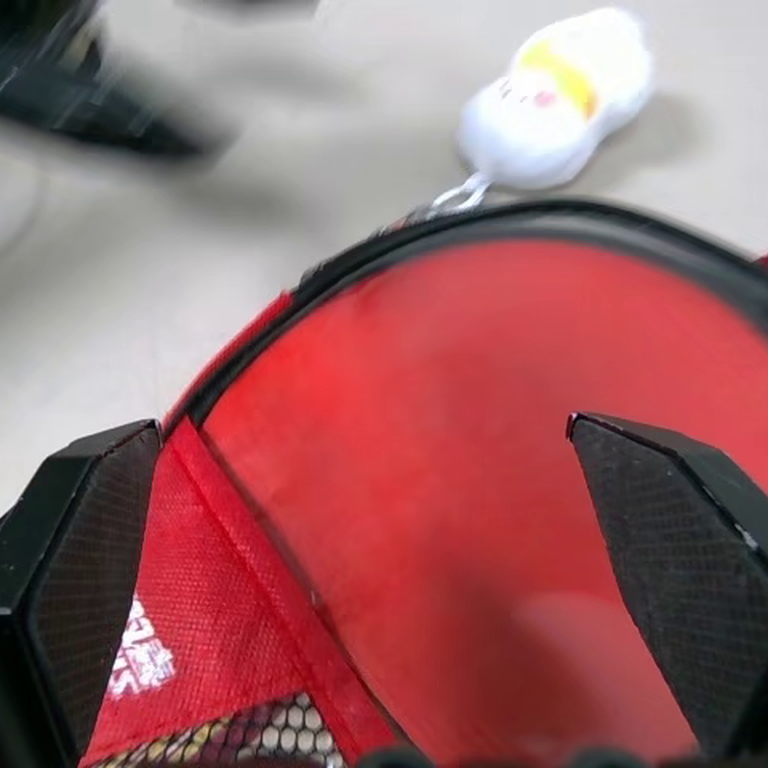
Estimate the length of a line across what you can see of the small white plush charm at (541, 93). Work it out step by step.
True size ≈ 4.3 cm
Opposite edges: (512, 64), (595, 147)
Apparent size = √((595 - 512)² + (147 - 64)²) = 117 px
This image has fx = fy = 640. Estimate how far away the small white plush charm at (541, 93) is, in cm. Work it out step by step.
Depth = focal length × true size / apparent size = 640 × 4.3 / 117 = 23.5 cm
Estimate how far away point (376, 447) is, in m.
0.193
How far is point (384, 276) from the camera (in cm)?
21.8
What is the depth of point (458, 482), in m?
0.180
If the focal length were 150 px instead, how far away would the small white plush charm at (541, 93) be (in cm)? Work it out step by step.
Depth = focal length × true size / apparent size = 150 × 4.3 / 117 = 5.5 cm
